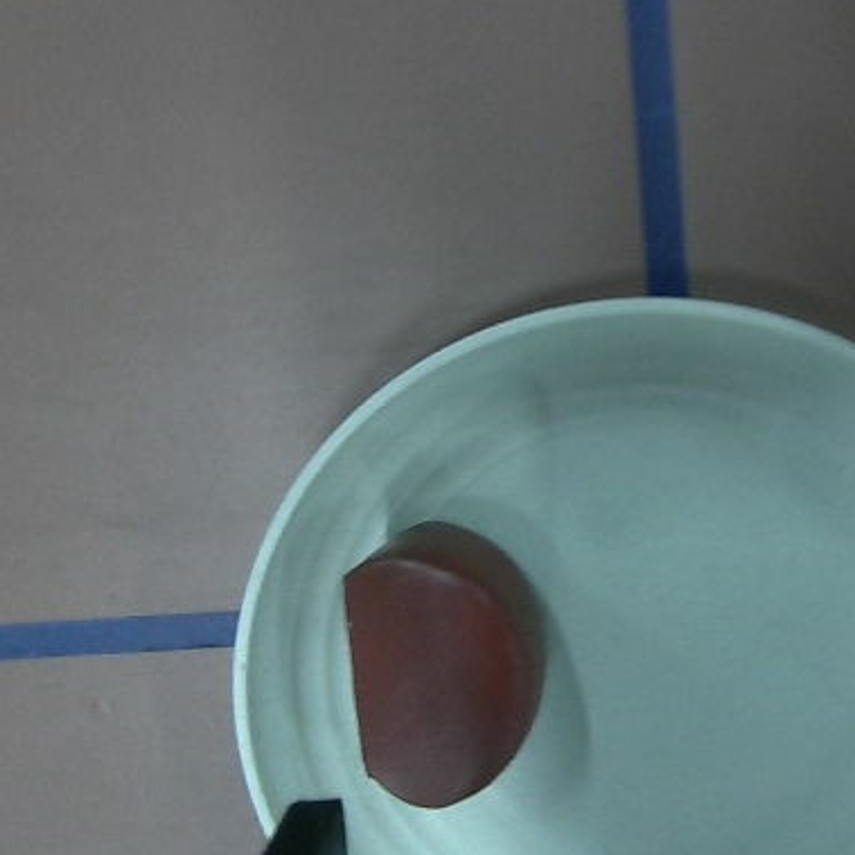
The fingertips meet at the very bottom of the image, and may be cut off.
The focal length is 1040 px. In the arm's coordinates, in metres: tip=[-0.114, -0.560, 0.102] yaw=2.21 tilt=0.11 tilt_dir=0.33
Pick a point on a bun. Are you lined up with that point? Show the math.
Bun: pixel (441, 671)
Going straight down, the gripper lands at: (640, 592)
Offset right in the image ~ -0.044 m
Offset up in the image ~ -0.004 m
Image right, in the arm's axes = (cos(yaw), sin(yaw)) = (cos(2.21), sin(2.21)) = (-0.597, 0.803)
Image up, in the arm's axes = (-sin(yaw), cos(yaw)) = (-0.803, -0.597)
Move = offset right * image right + offset up * image up = -0.044 * (-0.597, 0.803) + (-0.004) * (-0.803, -0.597) = (0.029, -0.033) m
Goal = tip + move = (-0.114, -0.560) + (0.029, -0.033) = (-0.085, -0.593) m
Distance to move = sqrt(0.029**2 + (-0.033)**2) = 0.044 m
Lined up (within 0.02 m)? 0.044 >= 0.02, so no
